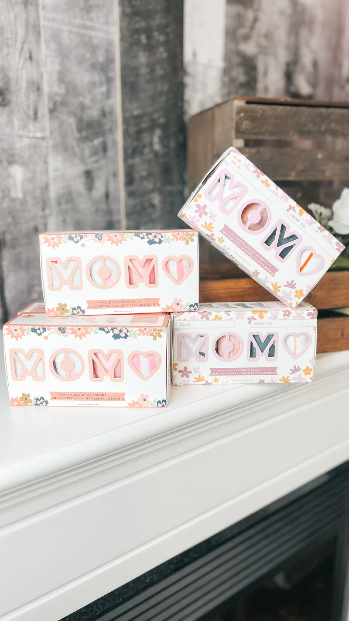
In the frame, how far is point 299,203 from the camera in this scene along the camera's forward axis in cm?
121

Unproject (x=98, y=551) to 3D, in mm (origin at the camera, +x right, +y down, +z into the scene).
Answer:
(-102, 323, 571)

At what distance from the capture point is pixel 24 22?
90cm

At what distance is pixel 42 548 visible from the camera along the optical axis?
0.52 meters

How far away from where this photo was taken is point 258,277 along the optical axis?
65 cm

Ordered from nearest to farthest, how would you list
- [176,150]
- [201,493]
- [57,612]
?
1. [57,612]
2. [201,493]
3. [176,150]

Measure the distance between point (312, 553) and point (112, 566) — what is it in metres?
0.47

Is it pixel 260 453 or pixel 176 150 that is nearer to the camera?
pixel 260 453

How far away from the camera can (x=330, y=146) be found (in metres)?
1.02

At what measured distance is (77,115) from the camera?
1004 millimetres

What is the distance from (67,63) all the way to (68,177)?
0.25m

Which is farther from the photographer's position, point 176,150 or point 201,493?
point 176,150

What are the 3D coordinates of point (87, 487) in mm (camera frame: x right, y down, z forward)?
(-113, 228, 547)

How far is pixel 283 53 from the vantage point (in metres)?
1.23

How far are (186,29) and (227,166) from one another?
0.73 metres

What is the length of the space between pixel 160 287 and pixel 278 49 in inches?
38.9

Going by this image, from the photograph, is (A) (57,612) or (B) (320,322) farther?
(B) (320,322)

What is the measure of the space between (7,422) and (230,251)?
0.40 metres

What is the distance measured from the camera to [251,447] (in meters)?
0.71

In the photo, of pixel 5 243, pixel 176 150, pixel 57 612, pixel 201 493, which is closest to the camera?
pixel 57 612

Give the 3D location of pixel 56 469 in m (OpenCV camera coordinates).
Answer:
(-0.14, 0.19, 0.50)

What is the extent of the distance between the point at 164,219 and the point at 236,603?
0.90 meters

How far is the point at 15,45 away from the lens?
0.90 m
